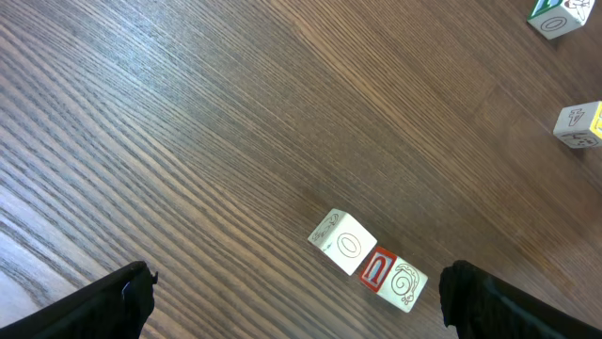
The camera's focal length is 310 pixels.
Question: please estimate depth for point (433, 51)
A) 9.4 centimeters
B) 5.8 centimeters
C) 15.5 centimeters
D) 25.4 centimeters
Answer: D)

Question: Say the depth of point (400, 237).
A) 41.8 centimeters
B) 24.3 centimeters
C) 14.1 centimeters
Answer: B)

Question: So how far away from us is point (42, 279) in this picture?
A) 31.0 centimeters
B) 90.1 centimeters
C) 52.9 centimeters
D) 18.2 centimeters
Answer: D)

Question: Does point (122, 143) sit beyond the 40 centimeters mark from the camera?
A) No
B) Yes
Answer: A)

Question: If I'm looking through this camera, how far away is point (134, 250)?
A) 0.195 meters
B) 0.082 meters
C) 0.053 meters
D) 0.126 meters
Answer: A)

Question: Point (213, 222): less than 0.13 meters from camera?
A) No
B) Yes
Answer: A)

